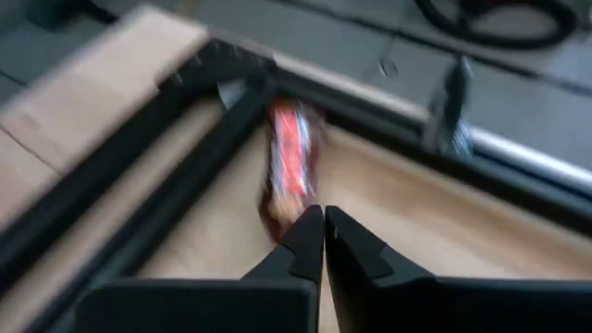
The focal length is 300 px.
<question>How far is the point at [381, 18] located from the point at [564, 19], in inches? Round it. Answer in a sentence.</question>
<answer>The actual distance between the point at [381, 18] and the point at [564, 19] is close to 35 in.</answer>
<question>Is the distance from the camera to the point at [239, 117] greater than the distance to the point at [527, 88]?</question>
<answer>no</answer>
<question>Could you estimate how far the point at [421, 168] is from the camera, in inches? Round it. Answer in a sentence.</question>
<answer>From the viewpoint of this photo, the point at [421, 168] is 7 in away.</answer>
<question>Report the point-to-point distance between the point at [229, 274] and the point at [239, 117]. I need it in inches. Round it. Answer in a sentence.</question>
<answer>The real-world distance between the point at [229, 274] and the point at [239, 117] is approximately 4 in.</answer>
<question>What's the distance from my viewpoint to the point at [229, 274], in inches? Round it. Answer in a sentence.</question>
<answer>Measured from the camera, the point at [229, 274] is 6 in away.</answer>
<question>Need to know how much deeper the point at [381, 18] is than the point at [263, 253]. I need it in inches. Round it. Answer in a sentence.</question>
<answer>The range offset of the point at [381, 18] beyond the point at [263, 253] is 59 in.</answer>
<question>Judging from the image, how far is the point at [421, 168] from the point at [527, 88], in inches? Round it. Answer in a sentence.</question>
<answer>The segment joining the point at [421, 168] and the point at [527, 88] has a length of 61 in.</answer>
